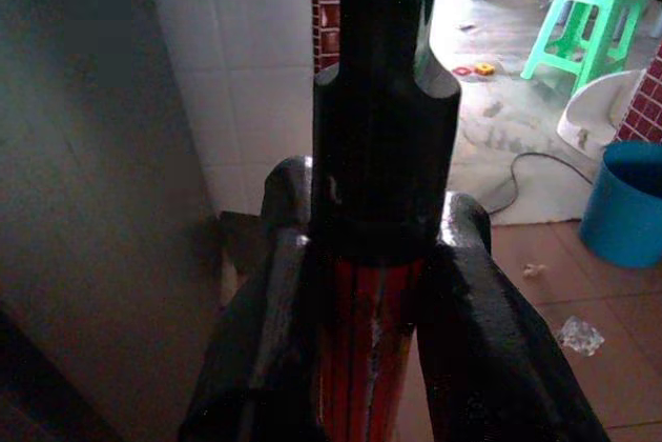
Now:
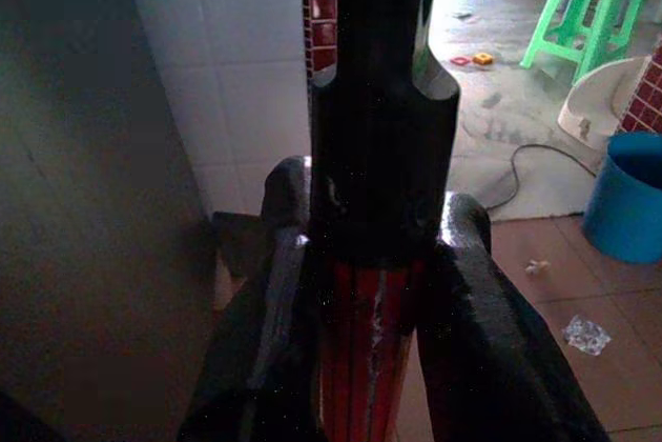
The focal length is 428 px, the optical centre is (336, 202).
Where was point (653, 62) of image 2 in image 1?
[647, 75]
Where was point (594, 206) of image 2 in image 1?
[590, 213]
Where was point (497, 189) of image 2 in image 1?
[496, 196]
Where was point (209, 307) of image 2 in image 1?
[215, 304]
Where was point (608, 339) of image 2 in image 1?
[602, 340]
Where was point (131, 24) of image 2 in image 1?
[151, 29]
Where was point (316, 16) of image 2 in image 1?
[324, 25]
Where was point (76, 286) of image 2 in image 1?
[100, 270]
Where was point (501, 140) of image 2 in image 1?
[501, 148]
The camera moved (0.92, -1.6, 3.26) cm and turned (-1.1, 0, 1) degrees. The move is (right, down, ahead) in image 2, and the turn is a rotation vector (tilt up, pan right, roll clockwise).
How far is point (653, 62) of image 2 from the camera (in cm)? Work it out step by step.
In image 1: (647, 75)
Lens distortion: small
With the camera's turn undone = (647, 75) rotated by (1.1, 0, -1) degrees = (647, 61)
Shift in x = 647 − 653 = -6 px, too small to triangulate
Estimated depth ≈ 117.1 cm
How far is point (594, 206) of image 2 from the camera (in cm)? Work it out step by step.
In image 1: (590, 213)
Lens distortion: small
With the camera's turn undone = (590, 213) rotated by (1.1, 0, -1) degrees = (590, 200)
Shift in y = 200 − 206 = -6 px, too small to triangulate
Estimated depth ≈ 111.4 cm
